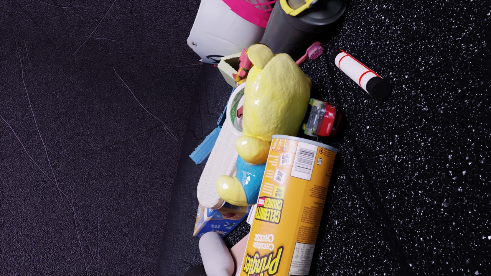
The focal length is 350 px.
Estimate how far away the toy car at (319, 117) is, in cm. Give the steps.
Edge pixels: (324, 101), (314, 136)
Real size ≈ 4.4 cm
Size in the image = √((324 − 314)² + (136 − 101)²) = 36 px
Depth = focal length × real size / size in the image = 350 × 4.4 / 36 = 42.8 cm
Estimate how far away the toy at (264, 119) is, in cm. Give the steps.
Edge pixels: (282, 53), (247, 207)
Real size ≈ 21.4 cm
Size in the image = √((282 − 247)² + (207 − 53)²) = 158 px
Depth = focal length × real size / size in the image = 350 × 21.4 / 158 = 47.4 cm
